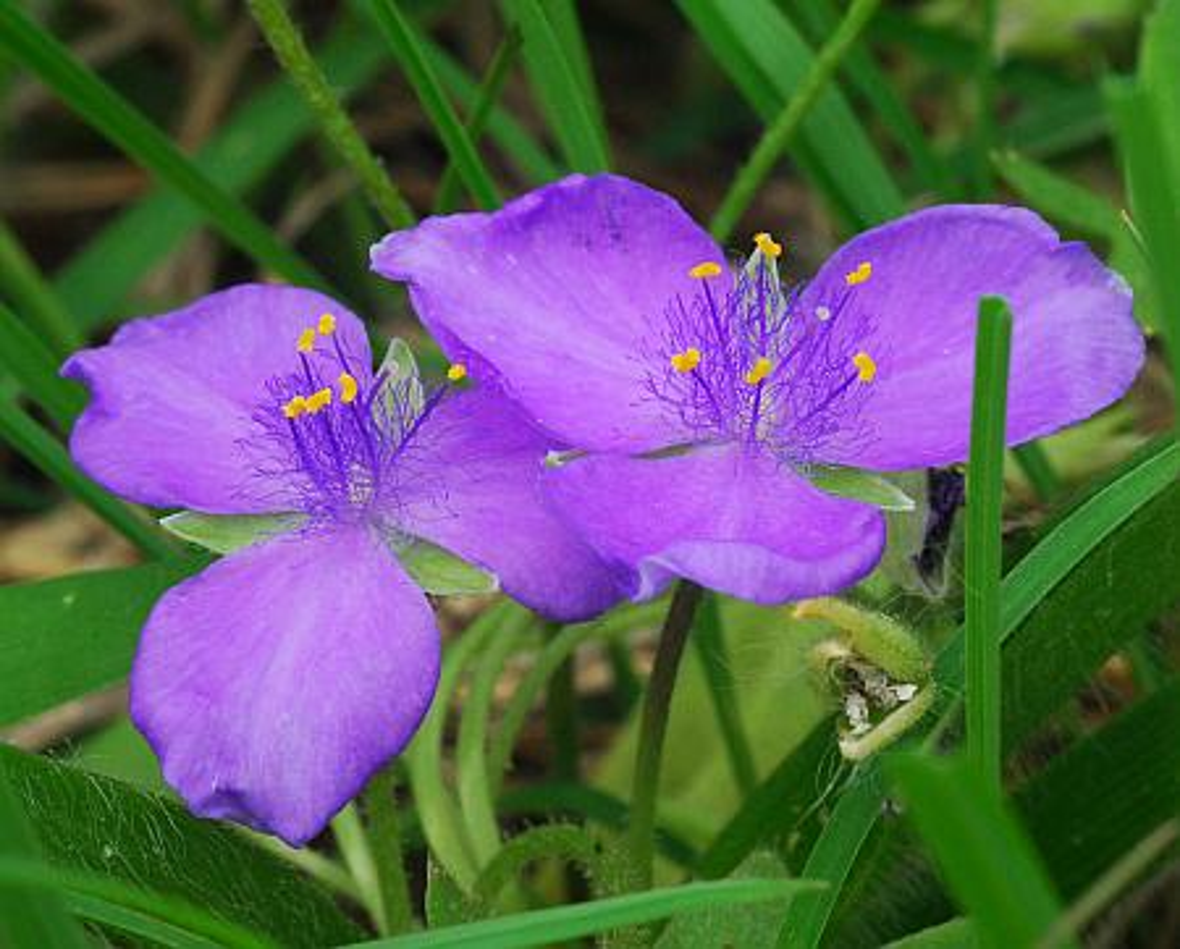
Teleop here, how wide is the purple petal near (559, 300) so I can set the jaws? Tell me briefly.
My estimate is 17 millimeters.
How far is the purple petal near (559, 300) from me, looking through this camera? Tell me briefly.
It's about 187 millimeters away.
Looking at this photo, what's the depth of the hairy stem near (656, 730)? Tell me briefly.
Looks like 187 millimeters.
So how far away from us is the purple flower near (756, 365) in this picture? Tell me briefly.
Somewhere near 185 millimeters.
